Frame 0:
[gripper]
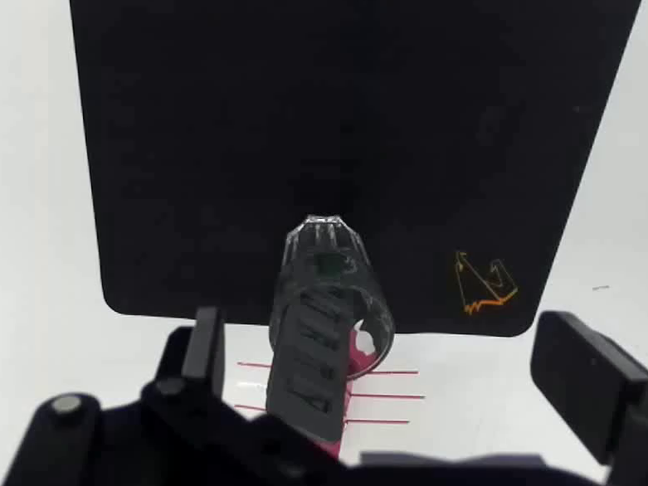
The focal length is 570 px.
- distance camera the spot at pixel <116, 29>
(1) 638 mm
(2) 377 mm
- (2)
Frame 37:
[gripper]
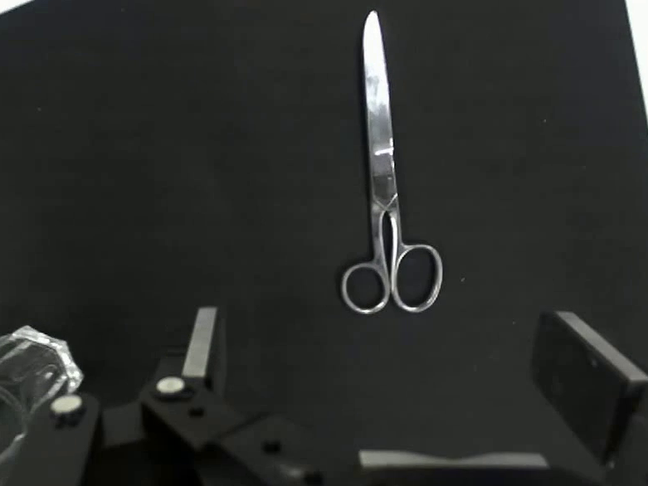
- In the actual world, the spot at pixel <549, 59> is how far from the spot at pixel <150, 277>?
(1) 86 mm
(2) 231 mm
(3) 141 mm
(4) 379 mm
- (2)
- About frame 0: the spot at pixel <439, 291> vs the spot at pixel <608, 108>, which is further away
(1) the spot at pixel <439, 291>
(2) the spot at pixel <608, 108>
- (1)
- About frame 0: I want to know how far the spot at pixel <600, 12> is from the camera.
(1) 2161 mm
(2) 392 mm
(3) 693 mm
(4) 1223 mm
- (2)
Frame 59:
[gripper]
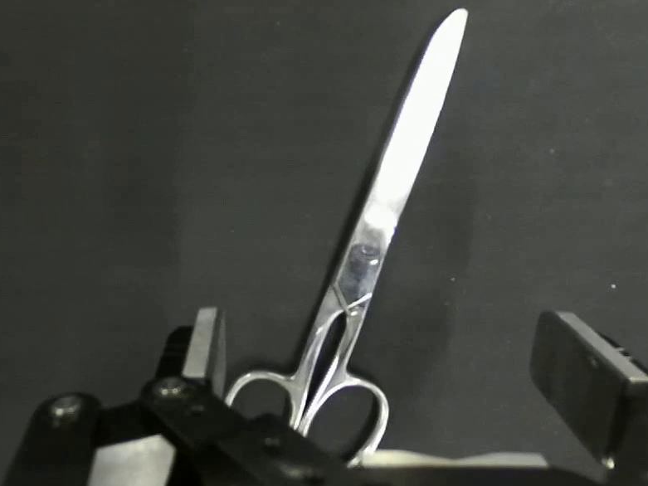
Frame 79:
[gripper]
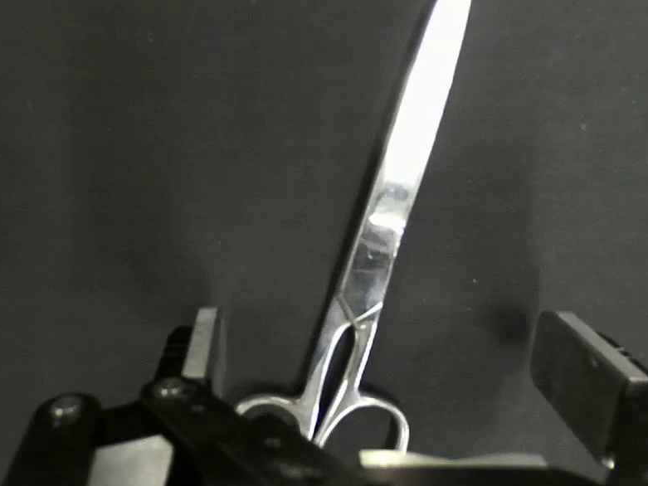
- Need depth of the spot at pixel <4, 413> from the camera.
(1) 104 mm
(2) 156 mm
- (2)
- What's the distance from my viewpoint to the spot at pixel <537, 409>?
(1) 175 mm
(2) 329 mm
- (1)
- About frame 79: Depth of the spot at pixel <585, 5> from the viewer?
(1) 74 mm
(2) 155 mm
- (2)
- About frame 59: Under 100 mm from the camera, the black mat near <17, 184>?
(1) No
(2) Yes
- (1)
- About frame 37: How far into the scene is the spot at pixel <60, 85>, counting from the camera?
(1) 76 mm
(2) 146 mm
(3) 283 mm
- (3)
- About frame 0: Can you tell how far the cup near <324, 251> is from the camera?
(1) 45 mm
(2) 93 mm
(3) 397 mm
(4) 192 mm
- (3)
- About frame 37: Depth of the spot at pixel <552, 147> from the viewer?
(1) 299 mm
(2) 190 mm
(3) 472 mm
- (1)
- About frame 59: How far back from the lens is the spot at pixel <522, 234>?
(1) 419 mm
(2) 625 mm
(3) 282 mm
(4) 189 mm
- (4)
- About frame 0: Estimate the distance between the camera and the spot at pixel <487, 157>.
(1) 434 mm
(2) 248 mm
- (1)
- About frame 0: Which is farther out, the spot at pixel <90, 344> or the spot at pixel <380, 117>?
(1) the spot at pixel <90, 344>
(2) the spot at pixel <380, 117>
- (1)
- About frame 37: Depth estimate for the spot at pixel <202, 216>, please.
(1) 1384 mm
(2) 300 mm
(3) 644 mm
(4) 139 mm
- (2)
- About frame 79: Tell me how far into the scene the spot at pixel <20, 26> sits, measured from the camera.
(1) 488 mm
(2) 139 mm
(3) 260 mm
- (2)
